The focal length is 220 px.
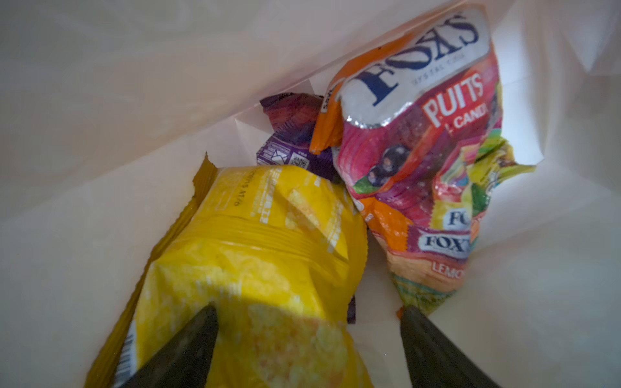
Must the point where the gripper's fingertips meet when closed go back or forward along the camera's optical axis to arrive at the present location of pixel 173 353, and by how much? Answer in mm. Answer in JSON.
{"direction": "back", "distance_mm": 27}

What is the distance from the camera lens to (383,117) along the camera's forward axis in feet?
0.289

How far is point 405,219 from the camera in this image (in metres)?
0.108

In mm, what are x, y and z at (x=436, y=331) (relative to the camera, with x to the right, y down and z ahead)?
(44, 46, 76)

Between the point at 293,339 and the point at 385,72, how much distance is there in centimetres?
10.7

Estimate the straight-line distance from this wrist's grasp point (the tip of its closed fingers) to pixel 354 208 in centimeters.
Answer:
5.5

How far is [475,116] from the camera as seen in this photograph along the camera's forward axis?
9.1 cm

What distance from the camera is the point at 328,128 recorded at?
0.105 meters

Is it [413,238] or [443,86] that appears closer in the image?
[443,86]

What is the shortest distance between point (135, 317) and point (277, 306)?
2.31 inches

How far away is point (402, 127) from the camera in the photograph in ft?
0.291

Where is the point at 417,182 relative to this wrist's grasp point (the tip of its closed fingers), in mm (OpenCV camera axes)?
(50, -54, 5)

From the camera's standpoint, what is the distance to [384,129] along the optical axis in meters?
0.089

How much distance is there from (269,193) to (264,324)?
0.051 m

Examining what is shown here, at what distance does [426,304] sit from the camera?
0.126 m

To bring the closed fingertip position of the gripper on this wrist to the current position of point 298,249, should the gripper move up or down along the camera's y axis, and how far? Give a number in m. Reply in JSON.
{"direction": "up", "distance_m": 0.027}

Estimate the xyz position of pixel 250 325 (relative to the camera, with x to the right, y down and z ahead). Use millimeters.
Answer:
(-23, 50, 86)

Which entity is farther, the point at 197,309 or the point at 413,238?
the point at 413,238

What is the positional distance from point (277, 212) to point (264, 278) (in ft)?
0.090

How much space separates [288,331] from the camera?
3.29 inches

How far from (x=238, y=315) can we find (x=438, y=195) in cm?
9.8

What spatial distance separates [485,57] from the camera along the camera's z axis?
0.296 ft

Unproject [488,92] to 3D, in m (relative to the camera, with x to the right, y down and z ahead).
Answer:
(0.075, -0.039, 0.091)

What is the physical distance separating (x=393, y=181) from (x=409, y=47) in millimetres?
54
